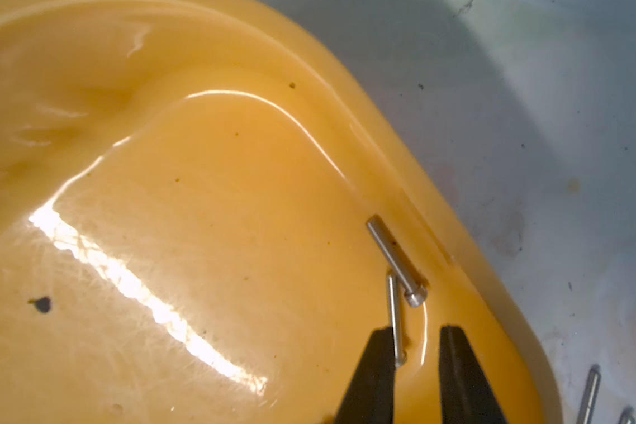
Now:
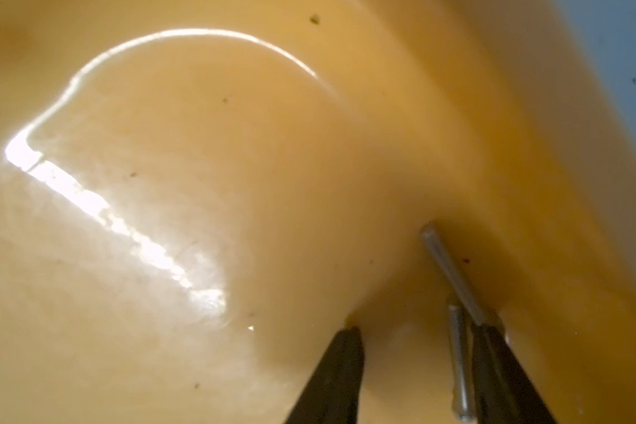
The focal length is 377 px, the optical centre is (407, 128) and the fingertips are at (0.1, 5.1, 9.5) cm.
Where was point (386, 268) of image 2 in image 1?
[339, 248]
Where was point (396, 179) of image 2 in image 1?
[346, 187]
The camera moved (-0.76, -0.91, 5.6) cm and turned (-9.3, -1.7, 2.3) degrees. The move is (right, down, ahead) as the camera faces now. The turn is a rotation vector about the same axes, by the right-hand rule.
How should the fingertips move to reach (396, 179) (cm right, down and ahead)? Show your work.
In image 1: (346, 187)
Lens distortion: small, but non-square pixels can throw off triangulation
Estimated depth ≈ 8.9 cm
Right of the camera = (x - centre x) × depth / focal length = (396 - 407) × 8.9 / 377 = -0.3 cm
Down from the camera = (y - centre y) × depth / focal length = (179 - 128) × 8.9 / 377 = 1.2 cm
From the fingertips = (right, down, depth) - fingertips = (-0.3, 1.2, 8.9) - (0.1, 5.1, 9.5) = (-0.4, -3.9, -0.6) cm
Is that point where the fingertips would close? no
